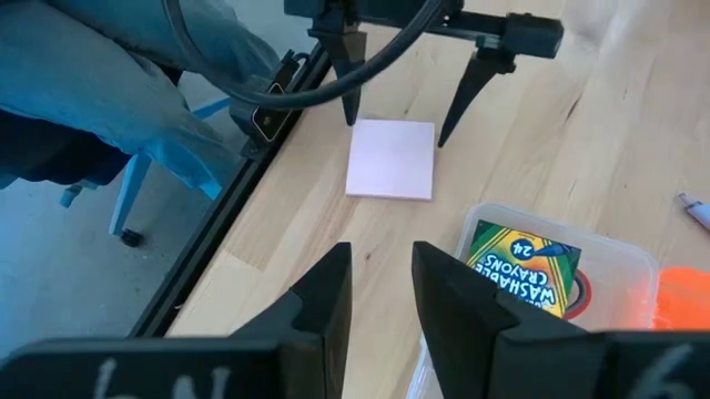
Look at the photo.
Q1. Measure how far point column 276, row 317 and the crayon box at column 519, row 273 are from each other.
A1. about 23 cm

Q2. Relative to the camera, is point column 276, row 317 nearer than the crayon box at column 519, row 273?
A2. yes

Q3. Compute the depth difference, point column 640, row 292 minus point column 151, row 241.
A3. about -93 cm

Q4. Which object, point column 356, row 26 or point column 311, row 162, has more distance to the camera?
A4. point column 311, row 162

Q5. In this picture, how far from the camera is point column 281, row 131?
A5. about 35 cm

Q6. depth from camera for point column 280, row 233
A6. about 32 cm

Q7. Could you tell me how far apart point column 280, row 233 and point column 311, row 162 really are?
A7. about 7 cm

